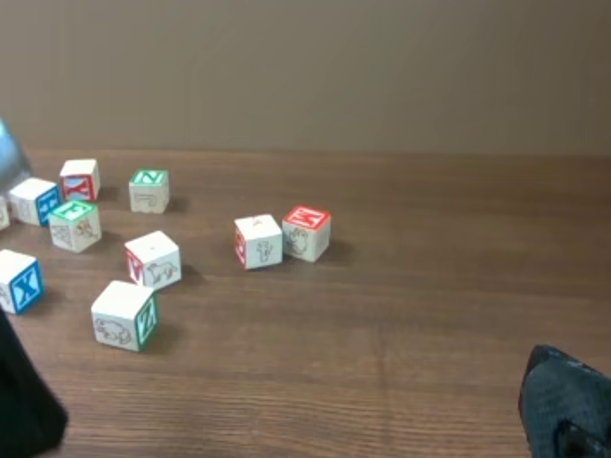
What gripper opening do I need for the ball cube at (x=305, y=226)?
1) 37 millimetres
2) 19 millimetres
1

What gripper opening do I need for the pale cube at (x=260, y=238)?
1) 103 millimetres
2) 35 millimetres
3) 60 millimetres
2

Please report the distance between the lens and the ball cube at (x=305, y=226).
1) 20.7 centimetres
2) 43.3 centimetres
2

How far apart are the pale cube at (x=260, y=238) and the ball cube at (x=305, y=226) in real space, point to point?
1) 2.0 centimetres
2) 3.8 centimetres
2

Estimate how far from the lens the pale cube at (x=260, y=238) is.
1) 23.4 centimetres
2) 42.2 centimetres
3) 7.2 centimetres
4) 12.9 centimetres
2

